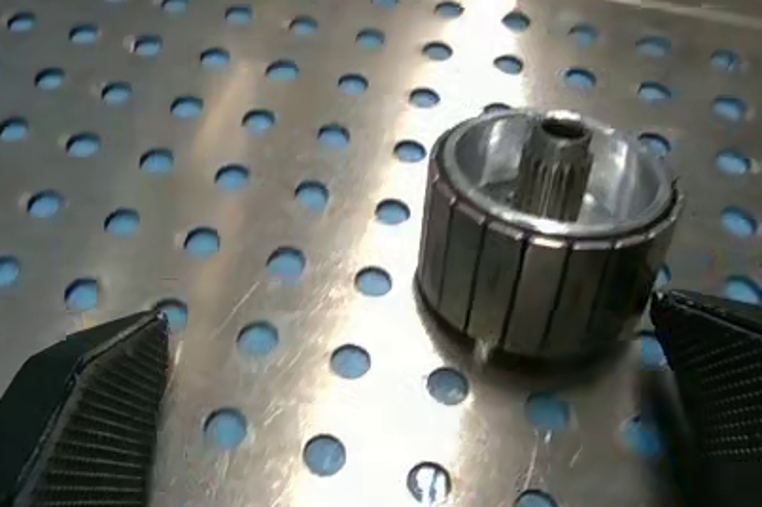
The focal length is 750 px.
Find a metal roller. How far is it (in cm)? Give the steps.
Pixel: (551, 218)
Edge pixels: (500, 349), (579, 114)
Apparent span = sqrt((579 - 500)**2 + (349 - 114)**2) = 248 px
Actual span ~ 3.6 cm
Depth = focal length * actual span / apparent span = 750 * 3.6 / 248 = 10.9 cm
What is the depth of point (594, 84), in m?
0.160
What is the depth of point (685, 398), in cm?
9.4
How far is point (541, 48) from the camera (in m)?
0.166
